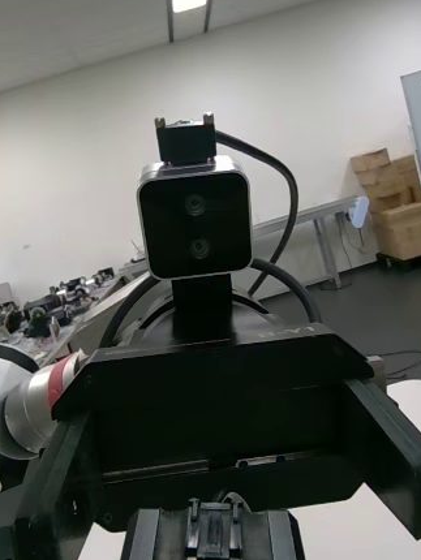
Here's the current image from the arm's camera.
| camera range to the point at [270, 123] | 462 cm |
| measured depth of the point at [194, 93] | 460 cm |
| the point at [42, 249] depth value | 477 cm |
